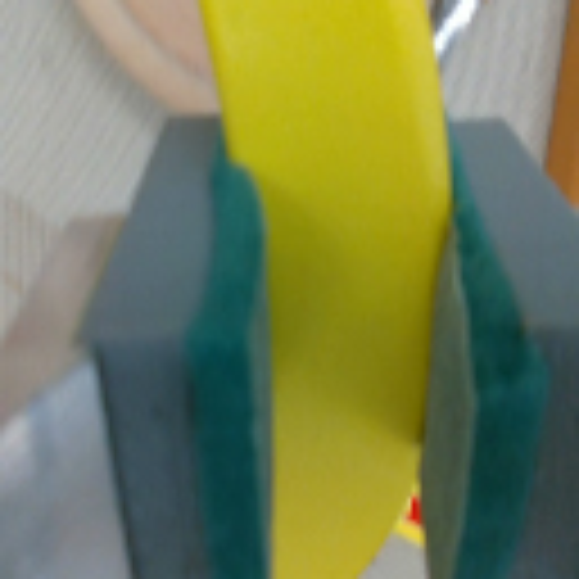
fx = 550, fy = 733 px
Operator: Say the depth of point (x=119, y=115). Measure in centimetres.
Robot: About 18.0 centimetres
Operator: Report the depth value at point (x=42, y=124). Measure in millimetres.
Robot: About 179 millimetres
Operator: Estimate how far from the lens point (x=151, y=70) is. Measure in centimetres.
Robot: About 15.7 centimetres
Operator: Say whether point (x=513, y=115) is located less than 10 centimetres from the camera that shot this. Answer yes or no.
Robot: No
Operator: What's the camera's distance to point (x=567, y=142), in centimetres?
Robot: About 18.7 centimetres
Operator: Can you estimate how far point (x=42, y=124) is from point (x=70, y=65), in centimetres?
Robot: About 1.7 centimetres
